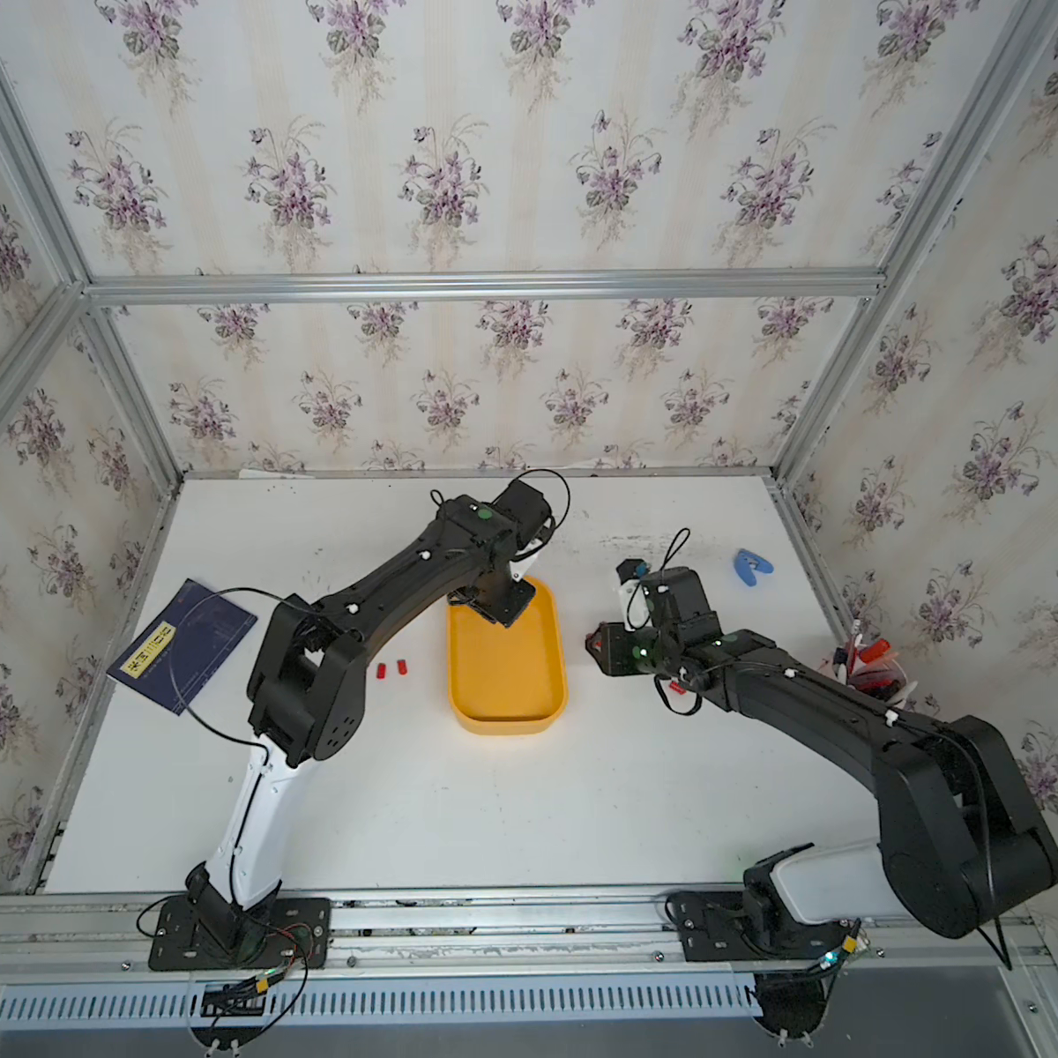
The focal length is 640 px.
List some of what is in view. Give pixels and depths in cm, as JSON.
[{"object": "aluminium rail frame front", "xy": [593, 973], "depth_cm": 72.7}, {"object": "blue plastic clip", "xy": [744, 560], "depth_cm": 108.5}, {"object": "dark blue booklet", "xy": [169, 663], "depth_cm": 96.2}, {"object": "pink pen holder cup", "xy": [876, 670], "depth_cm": 86.1}]
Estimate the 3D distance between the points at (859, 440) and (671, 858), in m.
0.746
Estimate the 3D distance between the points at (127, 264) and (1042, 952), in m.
1.471
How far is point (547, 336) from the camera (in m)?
1.067
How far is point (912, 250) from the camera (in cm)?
91.0
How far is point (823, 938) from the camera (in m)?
0.739
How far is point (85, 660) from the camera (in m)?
0.995
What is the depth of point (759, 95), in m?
0.808
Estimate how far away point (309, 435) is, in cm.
120.4
